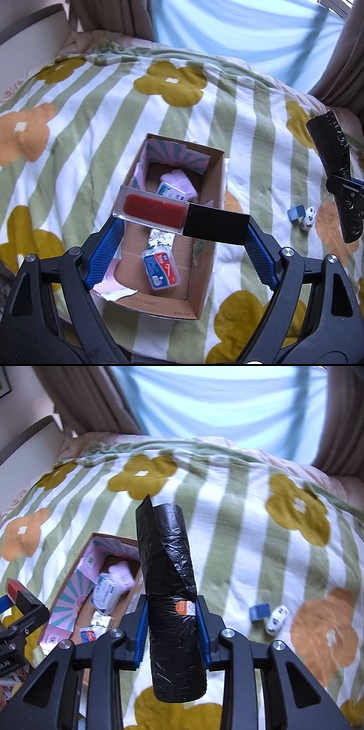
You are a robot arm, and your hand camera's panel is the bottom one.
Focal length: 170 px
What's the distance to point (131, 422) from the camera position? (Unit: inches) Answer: Roughly 29.2 inches.
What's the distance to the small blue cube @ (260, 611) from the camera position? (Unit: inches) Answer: Roughly 12.9 inches.
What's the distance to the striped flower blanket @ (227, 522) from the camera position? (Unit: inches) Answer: Roughly 17.7 inches.
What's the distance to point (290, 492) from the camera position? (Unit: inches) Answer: Roughly 18.2 inches.
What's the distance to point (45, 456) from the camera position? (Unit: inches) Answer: Roughly 26.1 inches.
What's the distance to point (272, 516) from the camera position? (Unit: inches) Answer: Roughly 16.8 inches.
